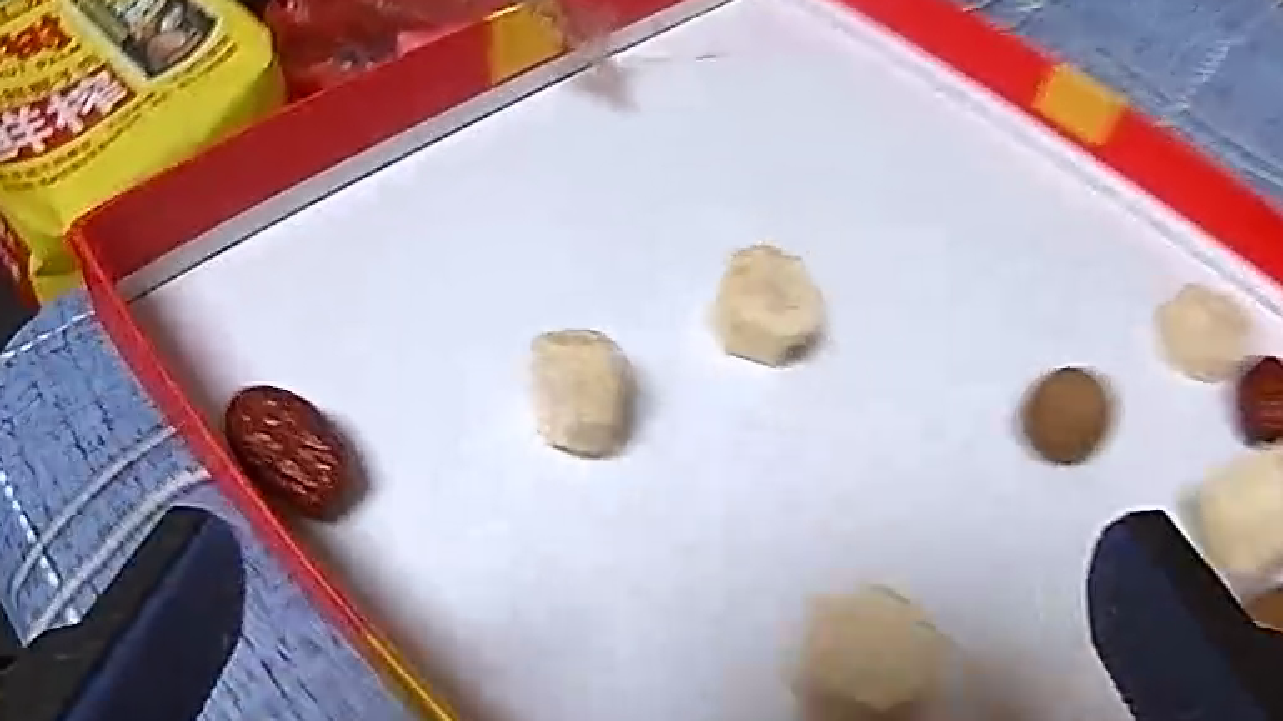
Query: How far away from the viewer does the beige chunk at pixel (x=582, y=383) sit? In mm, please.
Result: ~202 mm
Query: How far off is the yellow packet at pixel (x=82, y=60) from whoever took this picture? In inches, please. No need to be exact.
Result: ~26 in
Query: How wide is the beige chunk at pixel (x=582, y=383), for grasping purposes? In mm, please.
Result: ~21 mm
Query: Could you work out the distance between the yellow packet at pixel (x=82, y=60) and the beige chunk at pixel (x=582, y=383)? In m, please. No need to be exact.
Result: ~0.63 m
